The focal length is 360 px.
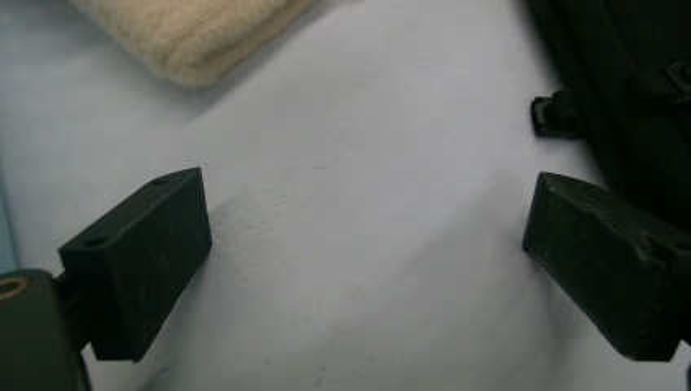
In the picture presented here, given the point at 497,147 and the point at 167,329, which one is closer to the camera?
the point at 167,329

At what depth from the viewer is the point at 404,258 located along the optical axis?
0.099 metres

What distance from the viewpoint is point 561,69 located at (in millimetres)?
124

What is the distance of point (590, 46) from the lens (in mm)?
115

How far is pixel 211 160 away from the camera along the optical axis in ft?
0.361

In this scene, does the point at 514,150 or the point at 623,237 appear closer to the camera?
the point at 623,237

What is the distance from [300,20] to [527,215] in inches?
4.20

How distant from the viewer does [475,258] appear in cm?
10.0

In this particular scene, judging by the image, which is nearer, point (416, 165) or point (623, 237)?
point (623, 237)

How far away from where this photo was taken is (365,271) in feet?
0.320

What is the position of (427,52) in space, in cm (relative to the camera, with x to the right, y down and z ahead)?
(3.0, -5.3, 13.0)

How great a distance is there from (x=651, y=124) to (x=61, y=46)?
195 millimetres

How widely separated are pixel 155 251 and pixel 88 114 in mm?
76

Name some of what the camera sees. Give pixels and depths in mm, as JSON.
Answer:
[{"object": "cream glove", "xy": [193, 38], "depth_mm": 104}, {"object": "black glove", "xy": [628, 98], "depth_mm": 105}]

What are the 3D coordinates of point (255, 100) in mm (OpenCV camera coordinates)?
(-31, -32, 120)

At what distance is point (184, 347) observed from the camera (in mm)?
89

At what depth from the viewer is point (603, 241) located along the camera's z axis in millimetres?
66

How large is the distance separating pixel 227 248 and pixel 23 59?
105 millimetres
